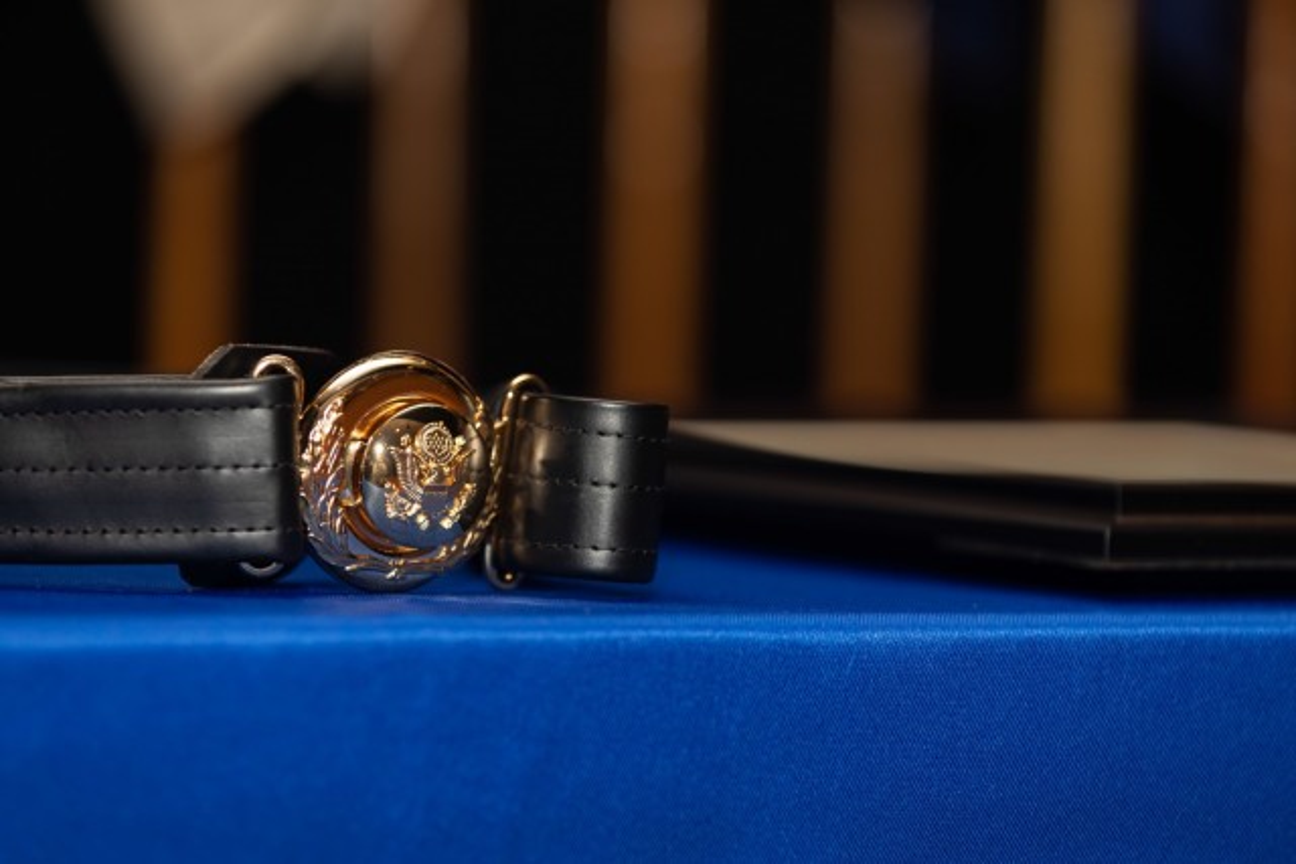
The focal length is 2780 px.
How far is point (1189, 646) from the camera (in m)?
0.662
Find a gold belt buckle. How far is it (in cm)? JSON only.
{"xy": [399, 468], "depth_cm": 67.6}
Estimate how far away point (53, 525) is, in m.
0.668
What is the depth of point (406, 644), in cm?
61.0
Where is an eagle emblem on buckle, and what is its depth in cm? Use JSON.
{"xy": [428, 476], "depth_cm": 68.0}
